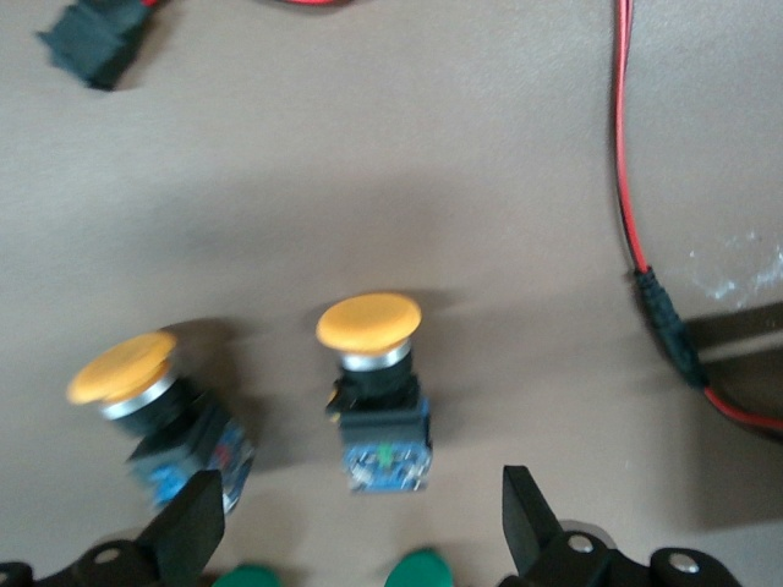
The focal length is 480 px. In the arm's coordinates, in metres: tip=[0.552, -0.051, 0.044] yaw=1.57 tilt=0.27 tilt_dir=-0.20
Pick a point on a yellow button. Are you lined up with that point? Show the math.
Yellow button: pixel (373, 391)
Going straight down, the gripper lands at: (372, 433)
Gap right in the image ≈ 0.001 m
Gap up in the image ≈ 0.018 m
Image right, in the arm's axes = (cos(yaw), sin(yaw)) = (cos(1.57), sin(1.57)) = (0.001, 1.000)
Image up, in the arm's axes = (-sin(yaw), cos(yaw)) = (-1.000, 0.001)
Move = gap right · image right + gap up · image up = 0.001 · (0.001, 1.000) + 0.018 · (-1.000, 0.001) = (-0.018, 0.001) m
Goal = tip + move = (0.552, -0.051) + (-0.018, 0.001) = (0.534, -0.050) m
Length of the move = √((-0.018)² + 0.001²) = 0.018 m
Lined up (within 0.02 m)? 0.018 < 0.02, so yes
